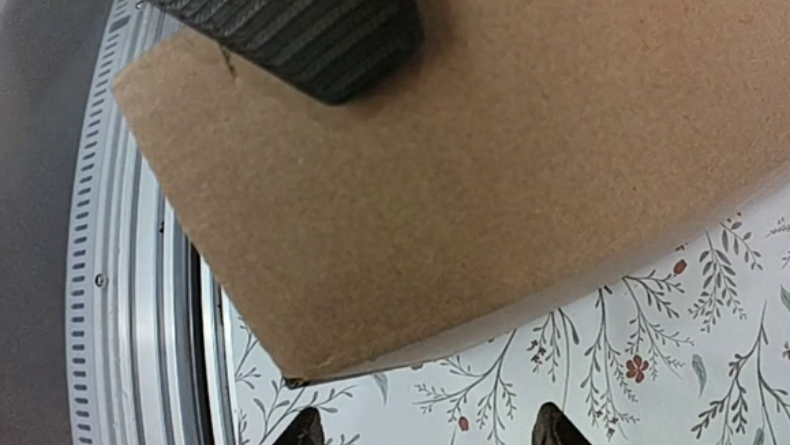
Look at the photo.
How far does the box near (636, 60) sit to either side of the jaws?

Right by 1 inch.

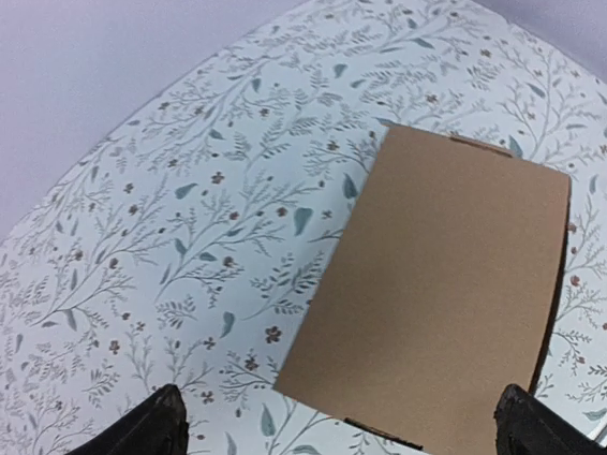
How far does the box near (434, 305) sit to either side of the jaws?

Right by 3 inches.

